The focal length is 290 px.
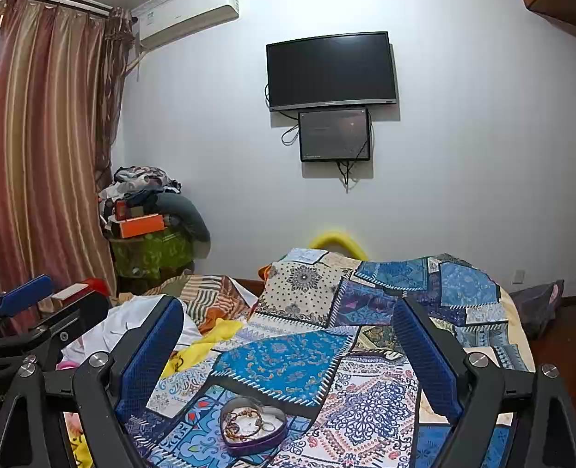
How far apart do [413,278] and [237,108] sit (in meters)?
1.451

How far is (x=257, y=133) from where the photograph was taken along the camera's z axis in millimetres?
1698

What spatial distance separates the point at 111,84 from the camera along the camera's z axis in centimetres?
175.1

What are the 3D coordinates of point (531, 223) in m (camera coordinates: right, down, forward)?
(1.503, -0.048, 1.287)

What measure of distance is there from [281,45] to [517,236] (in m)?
1.852

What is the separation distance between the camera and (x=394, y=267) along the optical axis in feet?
3.240

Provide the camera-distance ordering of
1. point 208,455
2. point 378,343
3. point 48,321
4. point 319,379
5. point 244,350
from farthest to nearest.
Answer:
1. point 378,343
2. point 244,350
3. point 319,379
4. point 208,455
5. point 48,321

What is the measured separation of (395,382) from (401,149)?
137.0cm

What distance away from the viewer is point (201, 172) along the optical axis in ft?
6.174

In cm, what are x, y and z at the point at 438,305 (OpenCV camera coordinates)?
(44.7, 21.5, 74.6)

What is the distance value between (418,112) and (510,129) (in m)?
0.599

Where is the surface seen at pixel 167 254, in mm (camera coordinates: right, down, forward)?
(-769, 134, 1714)

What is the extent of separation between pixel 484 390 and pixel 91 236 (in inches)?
81.50

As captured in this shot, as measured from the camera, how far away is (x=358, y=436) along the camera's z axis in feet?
0.995

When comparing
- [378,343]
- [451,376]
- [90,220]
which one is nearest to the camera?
[451,376]

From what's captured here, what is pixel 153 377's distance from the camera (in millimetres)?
85

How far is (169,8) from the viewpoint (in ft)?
4.911

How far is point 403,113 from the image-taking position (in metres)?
1.406

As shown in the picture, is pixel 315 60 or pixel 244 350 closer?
pixel 244 350

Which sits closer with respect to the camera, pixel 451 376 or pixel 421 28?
pixel 451 376

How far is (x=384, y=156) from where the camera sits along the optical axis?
150.2 cm

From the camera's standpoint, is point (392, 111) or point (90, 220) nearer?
point (392, 111)

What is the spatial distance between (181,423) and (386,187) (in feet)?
4.921
